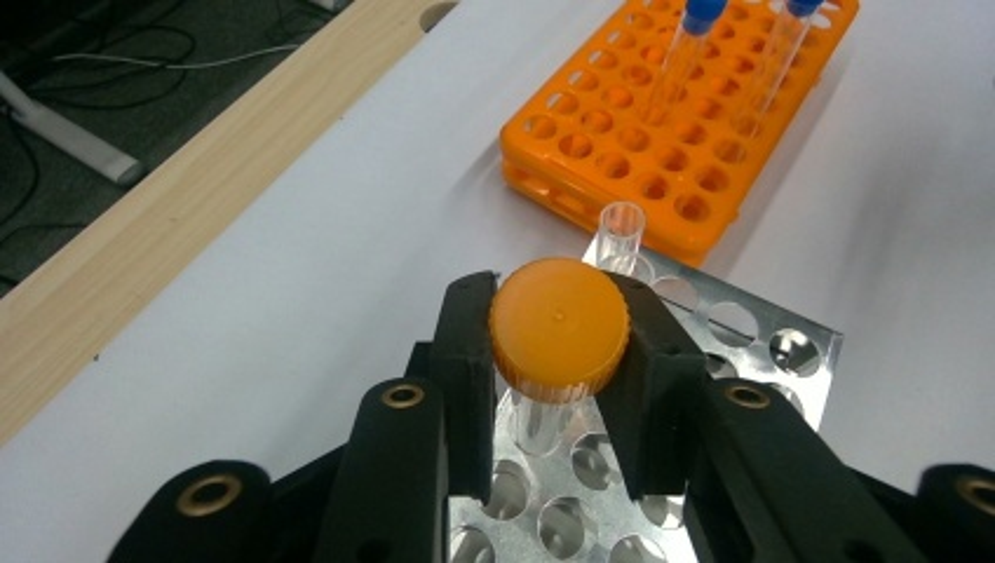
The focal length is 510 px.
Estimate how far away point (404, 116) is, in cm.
34.4
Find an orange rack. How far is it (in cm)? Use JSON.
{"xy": [590, 158], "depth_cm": 26.3}
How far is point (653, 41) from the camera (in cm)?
30.6
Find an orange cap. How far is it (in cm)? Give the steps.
Position in the image: (557, 308)
Edges: (558, 259), (558, 402)
Span in the image = 402 − 259 = 143 px
Actual span ≈ 2.4 cm
Distance = focal length × actual span / span in the image = 510 × 2.4 / 143 = 8.6 cm
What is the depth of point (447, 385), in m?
0.076
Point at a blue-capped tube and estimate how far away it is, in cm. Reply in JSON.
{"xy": [686, 41], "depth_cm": 22.5}
